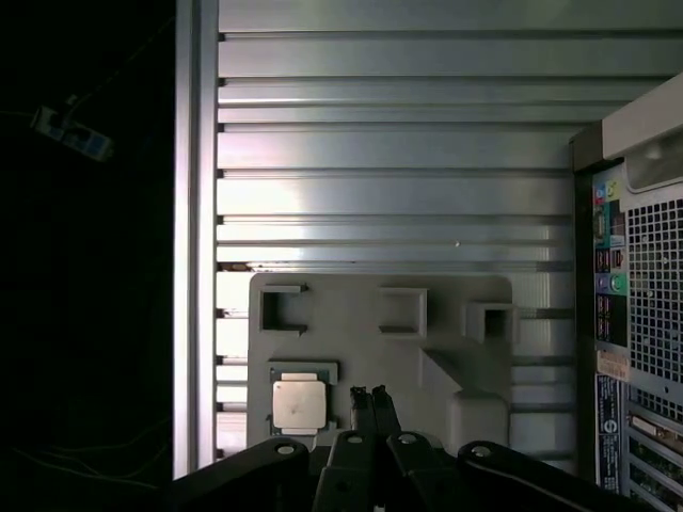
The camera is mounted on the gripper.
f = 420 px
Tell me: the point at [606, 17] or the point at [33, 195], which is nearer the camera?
The point at [606, 17] is nearer.

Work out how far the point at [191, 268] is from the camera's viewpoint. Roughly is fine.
Estimated at 36 cm.

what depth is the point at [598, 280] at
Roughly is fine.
About 33 cm from the camera.

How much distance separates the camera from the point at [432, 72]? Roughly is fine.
About 36 cm.

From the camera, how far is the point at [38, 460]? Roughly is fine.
Around 120 cm.

